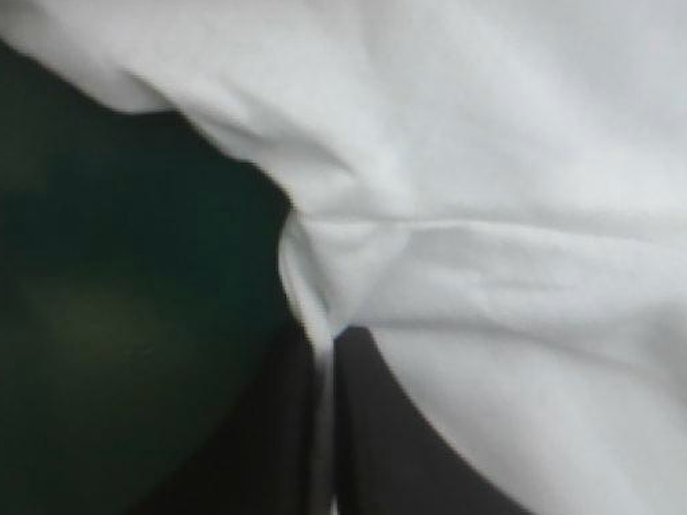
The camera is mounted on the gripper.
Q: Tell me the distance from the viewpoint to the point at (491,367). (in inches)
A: 4.9
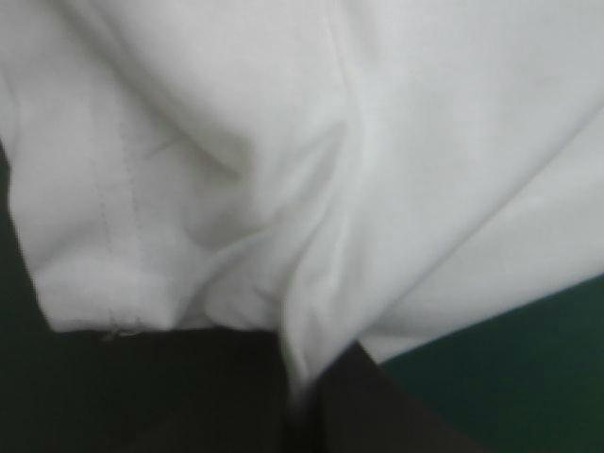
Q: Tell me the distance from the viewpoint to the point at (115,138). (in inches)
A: 3.7
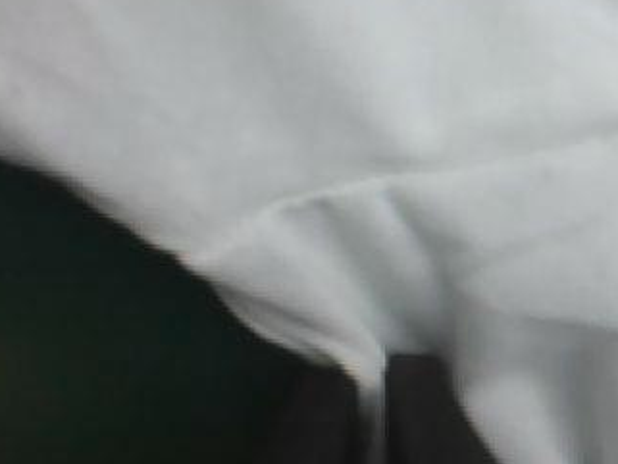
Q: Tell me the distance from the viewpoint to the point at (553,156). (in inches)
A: 4.3
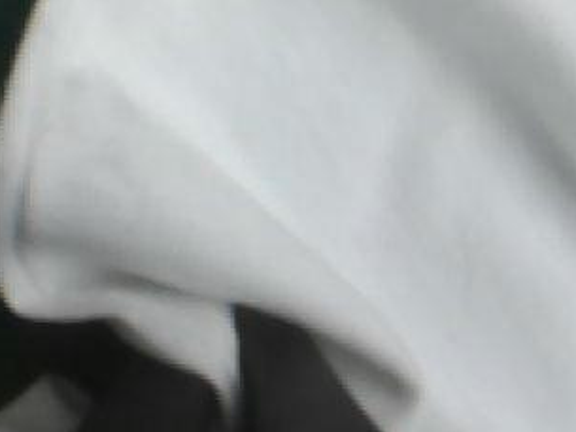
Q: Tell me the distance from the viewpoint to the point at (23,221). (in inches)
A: 3.9
